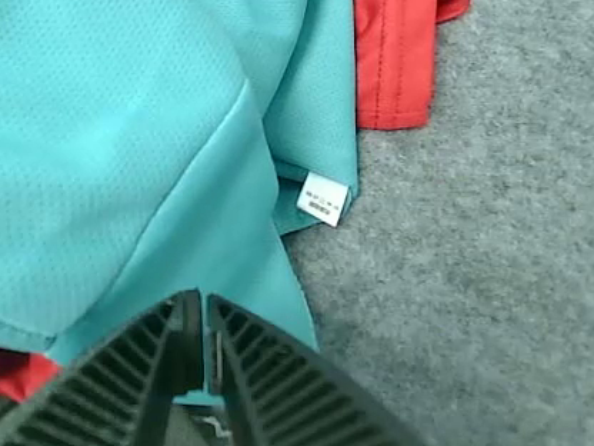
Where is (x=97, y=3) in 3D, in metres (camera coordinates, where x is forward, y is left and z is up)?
(0.127, 0.040, 0.045)

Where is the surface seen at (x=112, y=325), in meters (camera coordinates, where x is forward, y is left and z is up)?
(0.124, 0.036, -0.020)

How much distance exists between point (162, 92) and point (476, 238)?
0.124 m

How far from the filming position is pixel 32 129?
4.34 inches

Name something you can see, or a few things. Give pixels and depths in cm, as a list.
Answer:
- crumpled teal shirt (40, 72): 11.5 cm
- small white tag (323, 199): 19.4 cm
- red shirt (399, 27): 21.2 cm

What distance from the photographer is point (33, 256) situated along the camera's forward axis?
0.106 m

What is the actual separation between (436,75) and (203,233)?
0.132m

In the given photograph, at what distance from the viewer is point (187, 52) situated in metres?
0.135

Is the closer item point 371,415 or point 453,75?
point 371,415

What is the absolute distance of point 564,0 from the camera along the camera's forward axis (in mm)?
258

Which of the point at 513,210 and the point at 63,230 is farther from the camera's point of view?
the point at 513,210

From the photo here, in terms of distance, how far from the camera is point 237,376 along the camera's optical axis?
10.5 centimetres

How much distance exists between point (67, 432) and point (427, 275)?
14.0cm

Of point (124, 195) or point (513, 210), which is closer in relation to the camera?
point (124, 195)

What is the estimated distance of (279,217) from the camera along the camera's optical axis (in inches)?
7.62

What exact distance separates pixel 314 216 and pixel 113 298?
0.084m

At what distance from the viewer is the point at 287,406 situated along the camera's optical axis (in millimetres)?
97

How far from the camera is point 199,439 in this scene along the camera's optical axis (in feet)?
0.547
